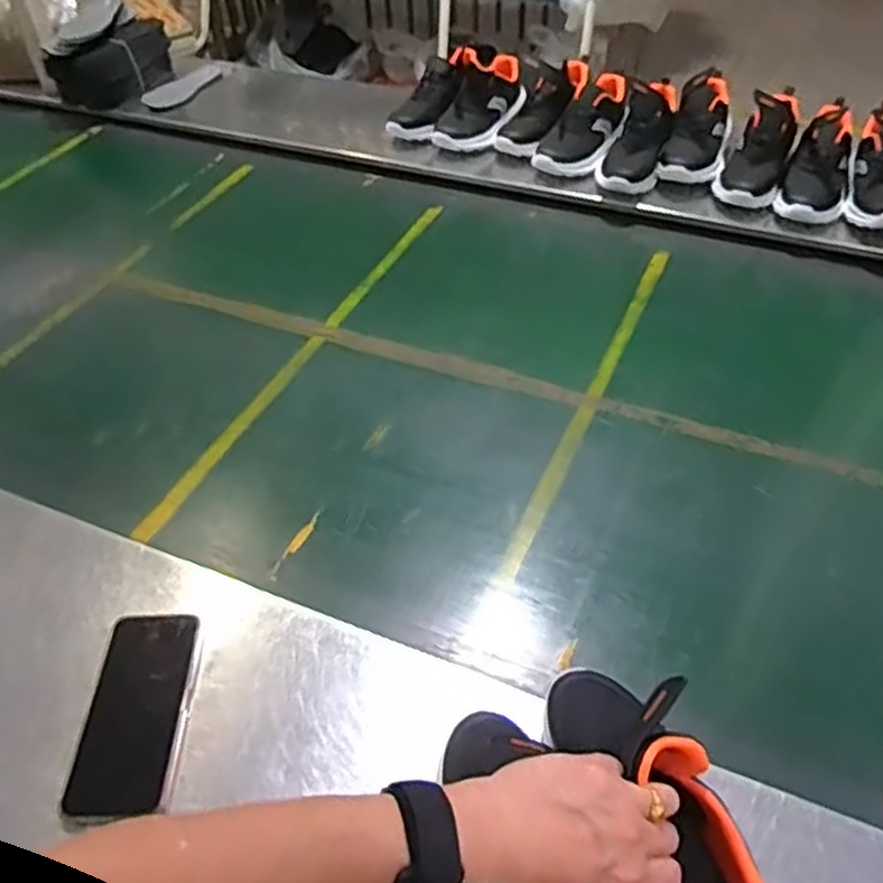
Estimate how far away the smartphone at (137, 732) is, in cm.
59.7
